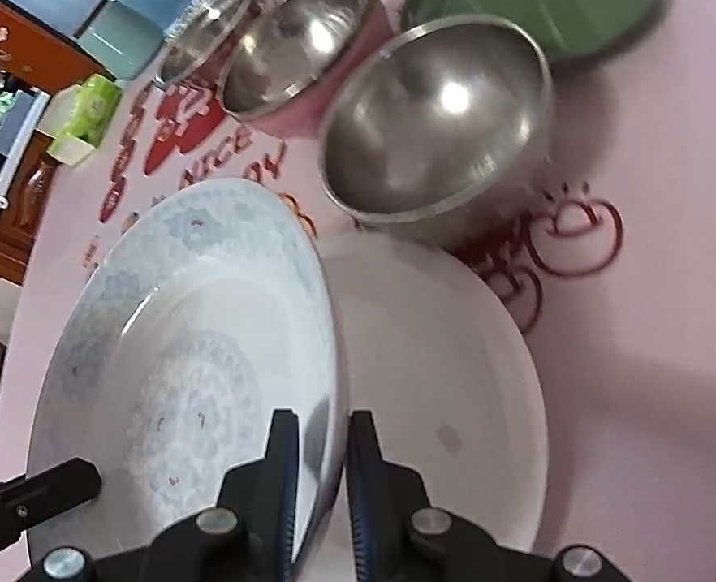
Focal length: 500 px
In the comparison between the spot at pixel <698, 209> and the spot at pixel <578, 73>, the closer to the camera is the spot at pixel <698, 209>.
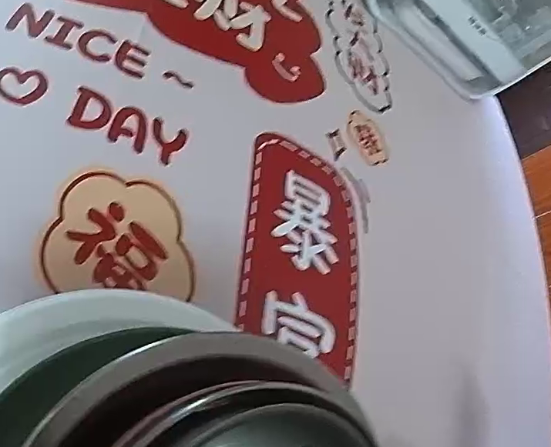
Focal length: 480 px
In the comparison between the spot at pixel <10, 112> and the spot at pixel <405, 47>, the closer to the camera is the spot at pixel <10, 112>.
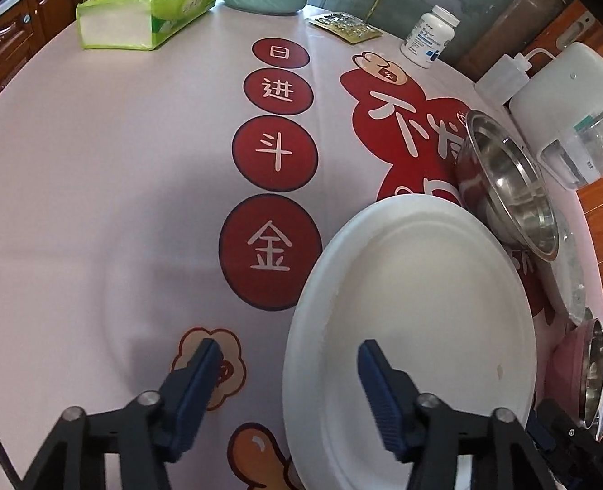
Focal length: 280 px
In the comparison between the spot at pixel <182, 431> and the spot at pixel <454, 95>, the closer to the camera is the spot at pixel <182, 431>.
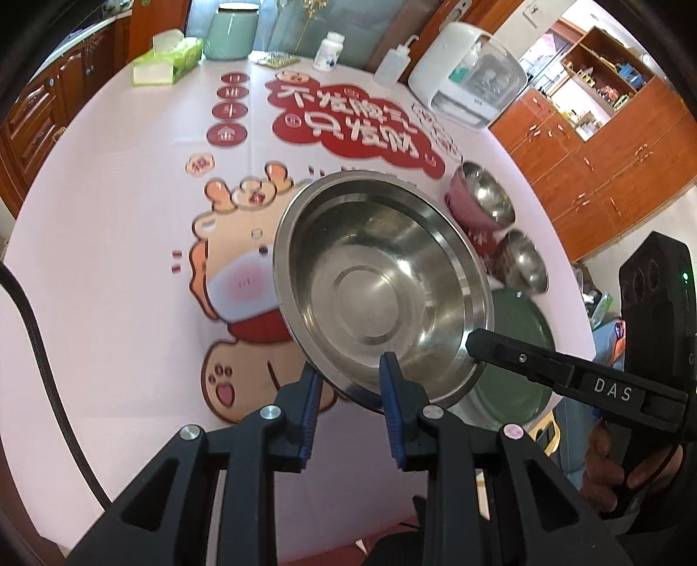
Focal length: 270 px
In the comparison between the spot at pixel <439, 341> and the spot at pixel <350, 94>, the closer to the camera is the spot at pixel <439, 341>.
